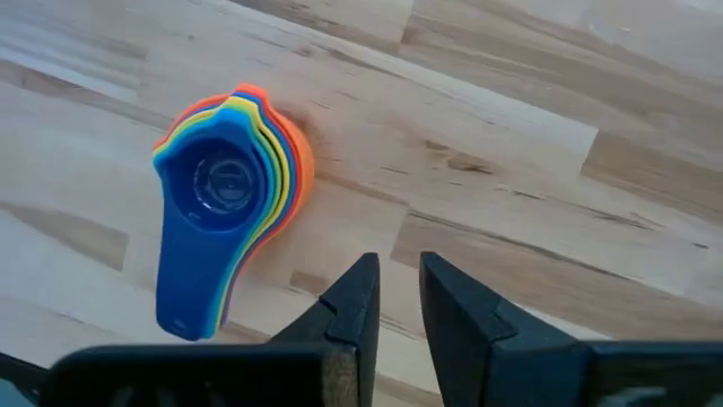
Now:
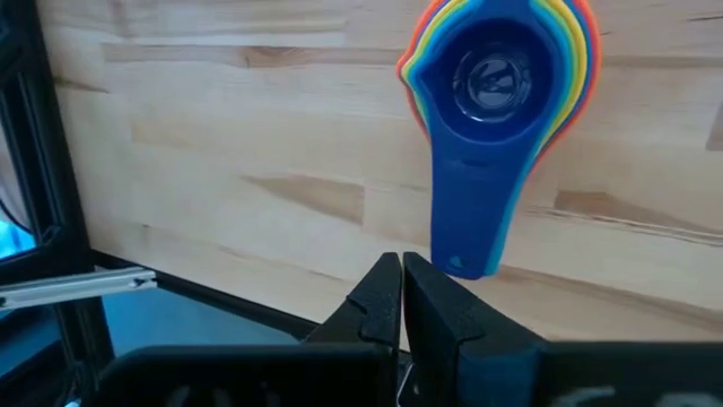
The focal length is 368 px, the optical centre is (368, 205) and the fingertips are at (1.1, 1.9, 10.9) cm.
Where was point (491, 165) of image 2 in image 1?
[208, 248]
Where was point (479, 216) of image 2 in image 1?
[197, 288]
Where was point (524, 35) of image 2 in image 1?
[244, 157]
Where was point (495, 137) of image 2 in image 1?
[216, 226]
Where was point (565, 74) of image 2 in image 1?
[268, 193]
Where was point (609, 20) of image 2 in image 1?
[340, 151]
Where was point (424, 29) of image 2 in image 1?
[176, 127]
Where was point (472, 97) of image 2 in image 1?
[208, 190]
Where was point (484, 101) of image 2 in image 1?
[220, 193]
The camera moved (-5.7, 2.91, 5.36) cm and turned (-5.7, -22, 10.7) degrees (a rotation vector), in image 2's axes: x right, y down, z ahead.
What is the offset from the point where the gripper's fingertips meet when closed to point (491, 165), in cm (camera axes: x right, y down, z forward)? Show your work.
Same point in image 1: (208, 248)
Lens distortion: small
Without the rotation = (208, 248) rotated by (5.7, 22, -10.7) degrees = (365, 223)
Shift in x = 365 - 491 = -126 px
Pixels from centre = 365 - 368 = -3 px
Depth = (focal length * move right - pixels from centre * move ahead) / shift = (368 * (-5.7) - (-3) * 5.36) / (-126) = (-2097.6 - (-16.08)) / (-126) = -2081.52 / (-126) = 16.5 cm
Right of the camera = (x - centre x) * depth / focal length = (491 - 368) * 16.5 / 368 = 5.5 cm
Down from the camera = (y - centre y) * depth / focal length = (165 - 205) * 16.5 / 368 = -1.8 cm
Offset = (right, down, depth) - fingertips = (5.5, -1.8, 16.5) - (1.1, 1.9, 10.9) = (4.4, -3.7, 5.6) cm
Would closing now pinch that exact spot? no
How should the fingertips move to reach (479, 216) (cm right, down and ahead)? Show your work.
Same point in image 1: (197, 288)
Lens distortion: small
Without the rotation = (197, 288) rotated by (5.7, 22, -10.7) degrees = (363, 259)
Shift in x = 363 - 479 = -116 px
Pixels from centre = 363 - 368 = -5 px
Depth = (focal length * move right - pixels from centre * move ahead) / shift = (368 * (-5.7) - (-5) * 5.36) / (-116) = (-2097.6 - (-26.8)) / (-116) = -2070.8 / (-116) = 17.9 cm
Right of the camera = (x - centre x) * depth / focal length = (479 - 368) * 17.9 / 368 = 5.4 cm
Down from the camera = (y - centre y) * depth / focal length = (216 - 205) * 17.9 / 368 = 0.5 cm
Offset = (right, down, depth) - fingertips = (5.4, 0.5, 17.9) - (1.1, 1.9, 10.9) = (4.3, -1.4, 7.0) cm
Would closing now pinch that exact spot? no
